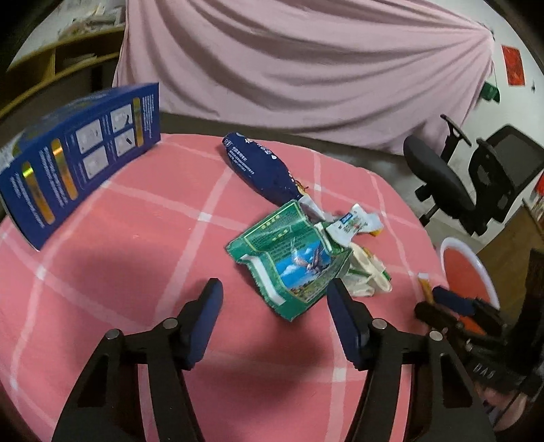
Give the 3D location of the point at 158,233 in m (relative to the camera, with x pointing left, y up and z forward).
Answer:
(0.084, -0.003, 0.137)

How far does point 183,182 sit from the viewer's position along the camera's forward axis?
0.597 feet

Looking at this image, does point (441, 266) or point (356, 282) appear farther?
point (441, 266)

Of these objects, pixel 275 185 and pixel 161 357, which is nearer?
pixel 161 357

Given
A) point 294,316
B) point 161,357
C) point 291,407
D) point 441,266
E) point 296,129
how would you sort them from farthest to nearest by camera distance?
point 296,129 → point 441,266 → point 294,316 → point 291,407 → point 161,357

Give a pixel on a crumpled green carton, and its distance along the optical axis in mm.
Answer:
(292,258), 144 mm

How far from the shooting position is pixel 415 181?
1.099 meters

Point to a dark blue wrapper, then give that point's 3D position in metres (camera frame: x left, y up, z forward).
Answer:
(262,167), at (0.012, 0.065, 0.213)

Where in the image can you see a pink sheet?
(306, 68)

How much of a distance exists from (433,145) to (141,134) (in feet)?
4.192

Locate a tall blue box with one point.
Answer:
[78,153]

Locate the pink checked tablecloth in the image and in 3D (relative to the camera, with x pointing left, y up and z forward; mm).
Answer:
(136,238), at (99, -7, 127)

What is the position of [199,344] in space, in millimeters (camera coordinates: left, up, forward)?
(30, -47, 72)

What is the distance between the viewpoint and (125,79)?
58.1 cm

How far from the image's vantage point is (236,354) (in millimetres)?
100

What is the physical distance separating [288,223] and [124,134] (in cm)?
17.1

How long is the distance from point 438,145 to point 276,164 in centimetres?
116.5

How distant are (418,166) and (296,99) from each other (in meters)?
0.577

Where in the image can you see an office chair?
(456, 181)

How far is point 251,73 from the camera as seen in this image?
69.9 cm

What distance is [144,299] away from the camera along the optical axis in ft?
0.342

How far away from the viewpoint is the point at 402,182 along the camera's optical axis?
1135 mm

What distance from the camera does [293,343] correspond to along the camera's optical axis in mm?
112
